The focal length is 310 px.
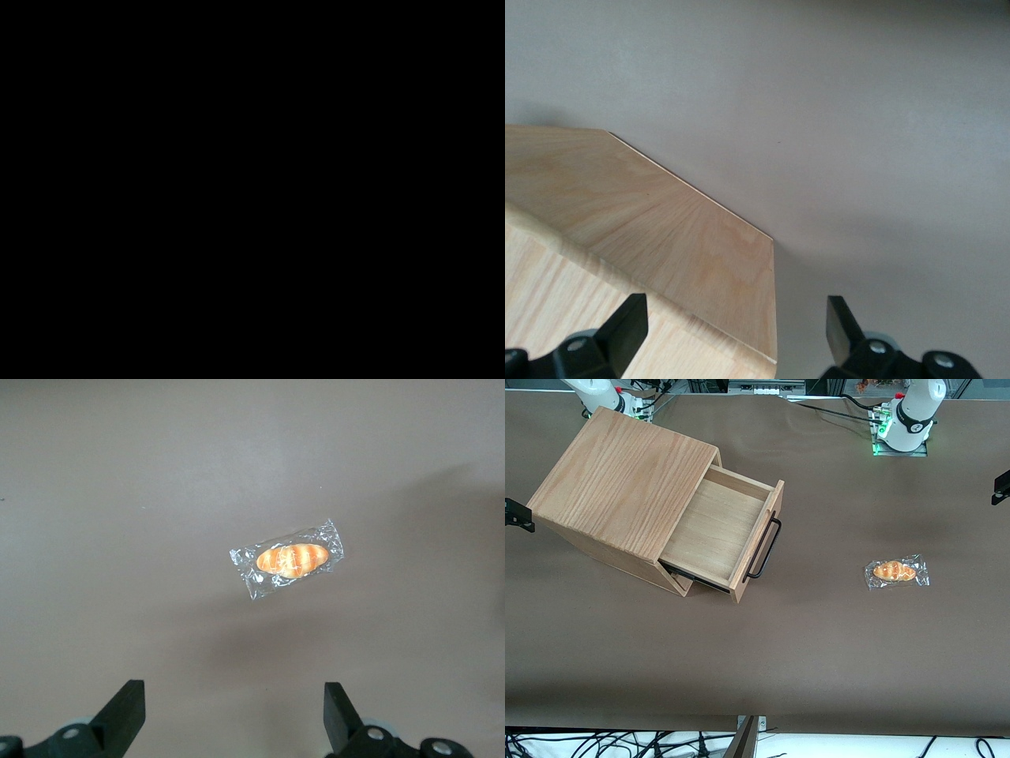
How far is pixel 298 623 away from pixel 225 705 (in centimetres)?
23.3

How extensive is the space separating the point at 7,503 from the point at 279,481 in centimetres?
50.9

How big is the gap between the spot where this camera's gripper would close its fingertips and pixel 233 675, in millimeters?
493

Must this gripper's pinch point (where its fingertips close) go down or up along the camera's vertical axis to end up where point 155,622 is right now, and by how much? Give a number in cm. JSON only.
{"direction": "down", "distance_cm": 4.7}

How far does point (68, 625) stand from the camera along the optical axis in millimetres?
613

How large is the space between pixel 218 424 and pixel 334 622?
434 millimetres

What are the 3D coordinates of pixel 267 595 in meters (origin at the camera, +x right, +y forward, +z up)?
(0.026, 0.600, -0.043)

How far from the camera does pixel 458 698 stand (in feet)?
2.095

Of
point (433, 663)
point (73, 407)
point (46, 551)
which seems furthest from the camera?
point (433, 663)

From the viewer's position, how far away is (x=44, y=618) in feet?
2.002

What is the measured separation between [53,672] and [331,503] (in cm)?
65.6

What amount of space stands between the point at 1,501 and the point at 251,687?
0.597 m

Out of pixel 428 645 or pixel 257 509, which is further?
pixel 428 645

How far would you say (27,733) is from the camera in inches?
25.85

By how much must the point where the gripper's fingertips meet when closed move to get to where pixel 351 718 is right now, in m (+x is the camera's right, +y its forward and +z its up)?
(0.048, -0.050, -0.002)

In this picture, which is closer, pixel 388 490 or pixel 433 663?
pixel 388 490

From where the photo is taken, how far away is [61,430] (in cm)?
54.7

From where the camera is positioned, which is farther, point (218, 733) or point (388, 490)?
point (218, 733)

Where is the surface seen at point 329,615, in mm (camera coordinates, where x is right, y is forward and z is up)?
(148, 608, -85)

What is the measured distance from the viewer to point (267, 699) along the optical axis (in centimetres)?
63.7

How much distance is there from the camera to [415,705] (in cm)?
64.0

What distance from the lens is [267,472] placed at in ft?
1.842

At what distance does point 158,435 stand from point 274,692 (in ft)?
1.798

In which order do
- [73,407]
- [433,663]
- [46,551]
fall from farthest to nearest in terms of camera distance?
[433,663], [46,551], [73,407]

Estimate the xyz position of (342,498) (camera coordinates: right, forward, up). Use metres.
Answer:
(0.163, 0.570, 0.138)

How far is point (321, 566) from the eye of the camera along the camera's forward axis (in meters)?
0.590

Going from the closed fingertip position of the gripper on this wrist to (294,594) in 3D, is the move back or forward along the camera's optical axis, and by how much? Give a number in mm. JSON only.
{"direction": "forward", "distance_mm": 437}
